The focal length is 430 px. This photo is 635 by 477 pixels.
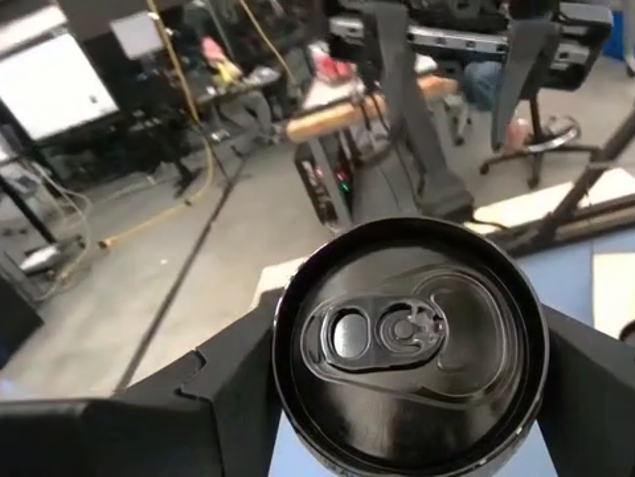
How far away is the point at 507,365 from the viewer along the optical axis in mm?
78

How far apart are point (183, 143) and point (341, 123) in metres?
3.411

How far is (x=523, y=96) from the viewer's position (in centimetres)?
28.8

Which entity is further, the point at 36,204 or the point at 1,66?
the point at 36,204

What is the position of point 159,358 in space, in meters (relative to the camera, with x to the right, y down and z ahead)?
(-0.851, 0.651, 2.408)

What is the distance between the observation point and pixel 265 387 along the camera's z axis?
3.24 inches

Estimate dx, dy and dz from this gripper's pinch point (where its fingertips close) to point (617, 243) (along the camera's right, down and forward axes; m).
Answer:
(0.460, -0.013, 0.529)

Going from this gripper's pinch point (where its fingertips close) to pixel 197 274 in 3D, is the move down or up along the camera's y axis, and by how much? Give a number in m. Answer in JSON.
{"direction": "down", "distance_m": 0.240}

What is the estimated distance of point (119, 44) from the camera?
4.290 m

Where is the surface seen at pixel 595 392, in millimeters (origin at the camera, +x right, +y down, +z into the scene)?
(47, 26, 67)

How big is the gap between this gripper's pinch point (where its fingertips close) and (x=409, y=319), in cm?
2.5

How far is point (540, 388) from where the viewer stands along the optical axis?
0.073 m

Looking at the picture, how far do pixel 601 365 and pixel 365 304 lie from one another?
1.70 inches

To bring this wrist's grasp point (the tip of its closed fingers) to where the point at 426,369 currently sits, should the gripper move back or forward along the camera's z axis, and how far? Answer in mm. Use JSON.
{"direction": "back", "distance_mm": 28}

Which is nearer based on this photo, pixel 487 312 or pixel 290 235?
pixel 487 312

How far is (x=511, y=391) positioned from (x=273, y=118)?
16.809 feet

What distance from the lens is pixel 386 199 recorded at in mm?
2670

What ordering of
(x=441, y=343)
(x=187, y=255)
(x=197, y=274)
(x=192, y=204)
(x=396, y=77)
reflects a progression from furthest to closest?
(x=192, y=204)
(x=187, y=255)
(x=197, y=274)
(x=396, y=77)
(x=441, y=343)

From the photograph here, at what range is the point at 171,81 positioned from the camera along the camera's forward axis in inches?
176.94

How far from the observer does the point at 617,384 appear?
0.061 m

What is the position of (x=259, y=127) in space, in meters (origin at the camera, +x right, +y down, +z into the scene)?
(-0.666, -1.307, 5.169)

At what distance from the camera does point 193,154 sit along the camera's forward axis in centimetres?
531.5

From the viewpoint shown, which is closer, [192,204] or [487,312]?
[487,312]

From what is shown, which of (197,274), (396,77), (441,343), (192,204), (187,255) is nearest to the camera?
(441,343)

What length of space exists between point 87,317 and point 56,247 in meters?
1.613

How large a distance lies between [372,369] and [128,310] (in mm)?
3233

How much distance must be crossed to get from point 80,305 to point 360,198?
2.246m
